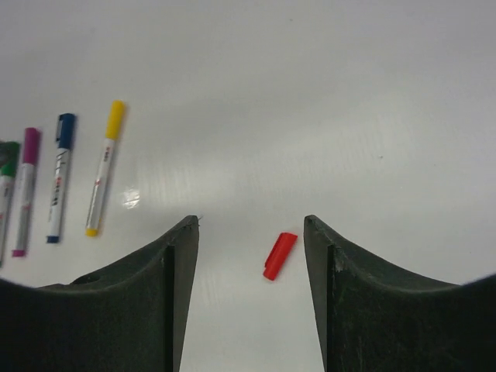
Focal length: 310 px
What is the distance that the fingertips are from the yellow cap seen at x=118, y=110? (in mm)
Around 239mm.
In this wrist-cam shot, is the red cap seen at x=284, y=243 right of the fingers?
Yes.
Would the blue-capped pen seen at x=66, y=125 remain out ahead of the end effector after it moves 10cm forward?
Yes.
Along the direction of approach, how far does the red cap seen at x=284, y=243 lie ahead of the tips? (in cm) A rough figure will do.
Around 4cm.
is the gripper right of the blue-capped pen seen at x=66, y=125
Yes.
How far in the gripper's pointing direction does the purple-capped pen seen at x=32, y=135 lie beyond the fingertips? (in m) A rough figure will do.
Around 0.18m.
